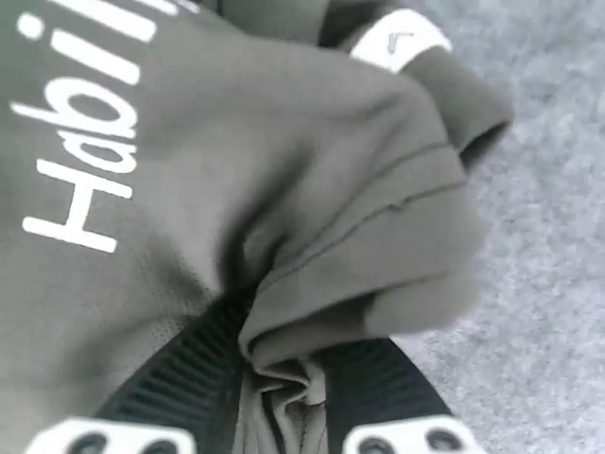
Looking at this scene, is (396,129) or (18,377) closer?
(396,129)

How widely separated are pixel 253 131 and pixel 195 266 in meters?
0.040

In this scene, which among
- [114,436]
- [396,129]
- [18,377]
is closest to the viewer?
[114,436]

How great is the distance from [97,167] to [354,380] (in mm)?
79

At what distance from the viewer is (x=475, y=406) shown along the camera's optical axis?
15.5cm

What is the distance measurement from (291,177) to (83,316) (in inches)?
2.72

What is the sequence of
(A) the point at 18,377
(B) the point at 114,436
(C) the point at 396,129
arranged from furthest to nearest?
(A) the point at 18,377 → (C) the point at 396,129 → (B) the point at 114,436

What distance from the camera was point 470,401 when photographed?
0.155 m

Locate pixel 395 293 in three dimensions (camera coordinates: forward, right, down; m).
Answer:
(0.102, 0.020, 0.016)

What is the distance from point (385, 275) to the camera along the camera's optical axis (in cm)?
9.9

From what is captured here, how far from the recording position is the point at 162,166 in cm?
10.4

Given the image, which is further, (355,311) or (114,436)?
(355,311)

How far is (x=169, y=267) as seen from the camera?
114 millimetres

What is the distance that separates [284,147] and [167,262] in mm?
44

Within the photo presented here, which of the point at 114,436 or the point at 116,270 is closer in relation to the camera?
the point at 114,436

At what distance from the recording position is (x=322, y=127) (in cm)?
9.9

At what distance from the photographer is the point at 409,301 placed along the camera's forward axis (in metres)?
0.102

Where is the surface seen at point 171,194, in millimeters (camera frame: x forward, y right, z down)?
(107, -35, -8)

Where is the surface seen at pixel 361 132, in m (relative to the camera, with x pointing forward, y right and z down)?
(0.098, 0.011, -0.022)

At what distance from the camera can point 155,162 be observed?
10.4cm

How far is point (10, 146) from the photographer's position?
0.340ft

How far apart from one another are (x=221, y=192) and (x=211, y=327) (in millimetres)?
33

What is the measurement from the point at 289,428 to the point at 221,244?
0.214 ft
